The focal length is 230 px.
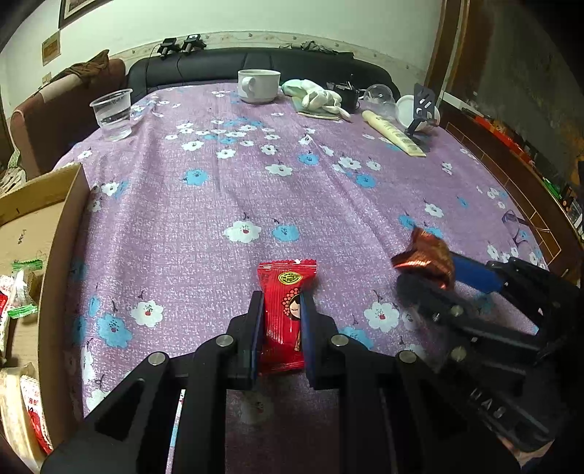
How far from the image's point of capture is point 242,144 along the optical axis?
0.834ft

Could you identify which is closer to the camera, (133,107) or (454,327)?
(454,327)

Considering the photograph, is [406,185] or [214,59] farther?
[214,59]

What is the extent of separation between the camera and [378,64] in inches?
45.72

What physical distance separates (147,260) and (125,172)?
0.135 metres

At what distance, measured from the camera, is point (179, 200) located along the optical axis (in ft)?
0.600

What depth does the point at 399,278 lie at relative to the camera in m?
0.124

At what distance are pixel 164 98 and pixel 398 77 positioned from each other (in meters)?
1.696

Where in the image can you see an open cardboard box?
(54, 255)

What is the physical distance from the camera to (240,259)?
0.152m

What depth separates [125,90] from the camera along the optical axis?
0.803 feet

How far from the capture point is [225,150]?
24.3cm

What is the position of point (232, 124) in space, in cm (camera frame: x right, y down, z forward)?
(-7.2, -17.2, 30.0)

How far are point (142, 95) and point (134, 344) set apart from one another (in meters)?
1.551

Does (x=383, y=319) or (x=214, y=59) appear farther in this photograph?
(x=214, y=59)

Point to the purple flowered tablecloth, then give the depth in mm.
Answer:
[219,204], 184 mm

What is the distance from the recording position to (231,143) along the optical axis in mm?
254

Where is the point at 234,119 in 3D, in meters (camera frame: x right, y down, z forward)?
(-0.072, -0.188, 0.313)

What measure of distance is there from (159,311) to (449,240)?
0.875 ft
